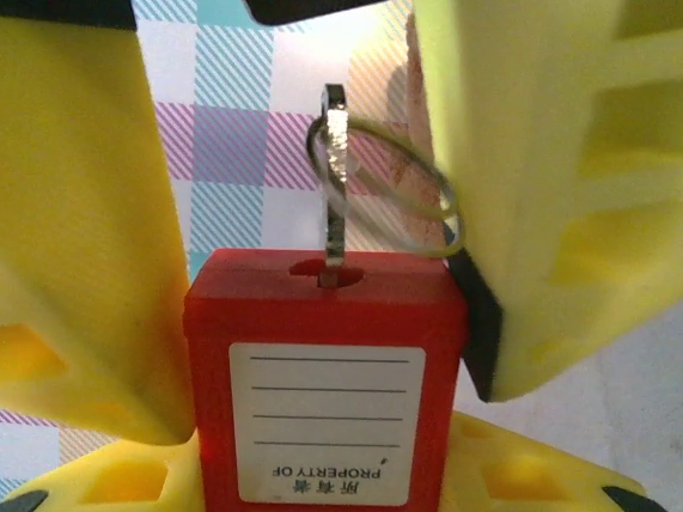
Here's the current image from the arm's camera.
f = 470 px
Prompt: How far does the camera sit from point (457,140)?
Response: approximately 5 cm

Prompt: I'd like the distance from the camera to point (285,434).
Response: approximately 7 cm

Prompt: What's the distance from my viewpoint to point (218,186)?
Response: approximately 56 cm

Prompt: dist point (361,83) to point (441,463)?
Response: approximately 52 cm

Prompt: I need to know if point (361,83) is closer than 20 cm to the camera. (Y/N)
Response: N

